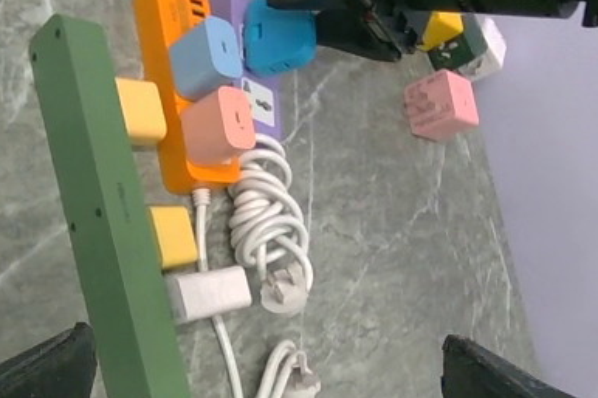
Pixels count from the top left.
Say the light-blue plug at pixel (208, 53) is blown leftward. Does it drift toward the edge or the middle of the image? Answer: the edge
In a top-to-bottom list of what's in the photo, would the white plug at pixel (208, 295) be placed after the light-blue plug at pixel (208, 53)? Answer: yes
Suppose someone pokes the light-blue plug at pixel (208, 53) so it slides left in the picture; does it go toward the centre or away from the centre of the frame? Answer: away from the centre
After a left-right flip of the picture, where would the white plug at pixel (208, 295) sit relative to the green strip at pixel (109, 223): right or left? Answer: left
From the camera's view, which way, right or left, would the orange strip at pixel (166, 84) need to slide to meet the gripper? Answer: right
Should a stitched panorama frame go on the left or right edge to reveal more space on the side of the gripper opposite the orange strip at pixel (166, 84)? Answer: right
